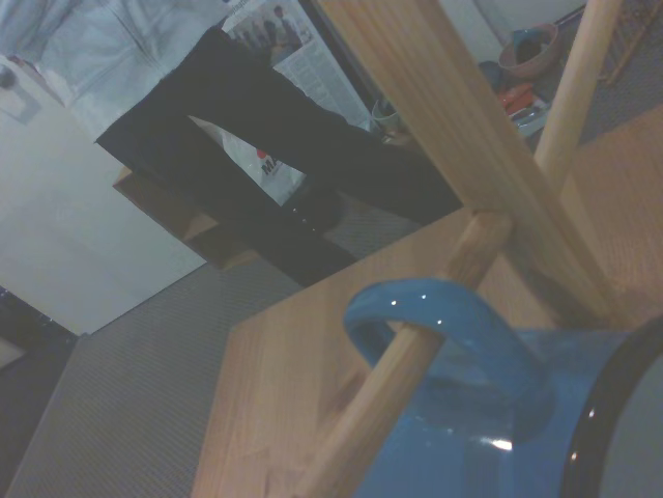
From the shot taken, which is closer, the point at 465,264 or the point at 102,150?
the point at 465,264

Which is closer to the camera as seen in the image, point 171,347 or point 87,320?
point 171,347

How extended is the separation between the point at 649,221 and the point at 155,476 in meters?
1.788

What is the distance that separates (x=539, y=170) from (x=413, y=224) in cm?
170.7

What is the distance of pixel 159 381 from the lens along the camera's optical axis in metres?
2.257

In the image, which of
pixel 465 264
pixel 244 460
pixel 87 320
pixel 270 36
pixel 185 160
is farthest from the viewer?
pixel 87 320

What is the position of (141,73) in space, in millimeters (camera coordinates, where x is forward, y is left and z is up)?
(1272, 372, 358)

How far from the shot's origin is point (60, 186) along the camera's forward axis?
97.07 inches

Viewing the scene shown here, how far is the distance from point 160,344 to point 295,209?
29.54 inches

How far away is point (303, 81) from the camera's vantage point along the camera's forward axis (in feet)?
6.892

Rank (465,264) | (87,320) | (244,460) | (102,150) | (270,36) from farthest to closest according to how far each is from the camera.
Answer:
(87,320), (102,150), (270,36), (244,460), (465,264)

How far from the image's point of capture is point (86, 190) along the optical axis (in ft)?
8.103

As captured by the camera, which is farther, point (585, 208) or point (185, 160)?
point (185, 160)

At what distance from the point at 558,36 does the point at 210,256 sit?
146.2 cm

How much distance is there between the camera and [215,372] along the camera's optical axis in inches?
80.33

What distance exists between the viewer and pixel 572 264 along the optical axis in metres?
0.165

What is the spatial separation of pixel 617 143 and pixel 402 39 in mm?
386

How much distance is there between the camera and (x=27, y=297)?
2885 millimetres

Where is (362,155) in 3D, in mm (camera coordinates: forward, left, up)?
(1490, -77, 231)

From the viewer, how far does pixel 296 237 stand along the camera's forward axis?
5.333 feet

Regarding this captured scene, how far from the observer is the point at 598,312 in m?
0.173

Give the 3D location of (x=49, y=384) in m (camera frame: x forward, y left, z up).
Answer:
(2.921, 1.272, -0.596)

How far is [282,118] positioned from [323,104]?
2.541 ft
